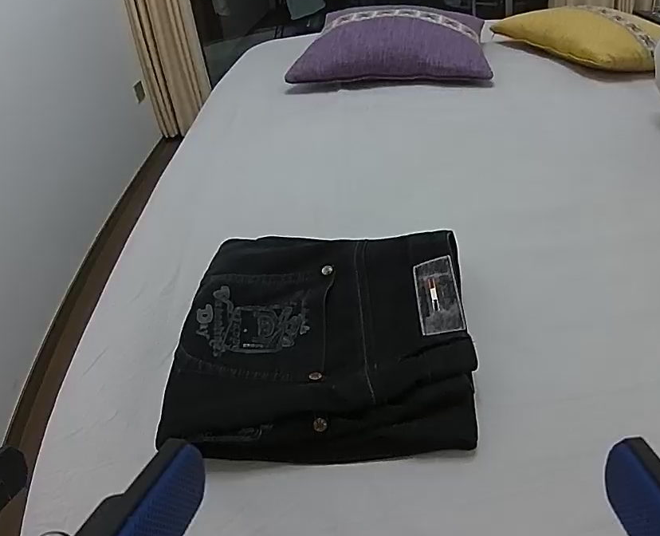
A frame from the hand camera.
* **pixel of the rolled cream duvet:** No rolled cream duvet visible.
* **pixel (649, 179) observed depth:** 51.5 cm.
* **yellow pillow in frame:** True.
* **pixel (541, 364) z-depth:** 34.9 cm.
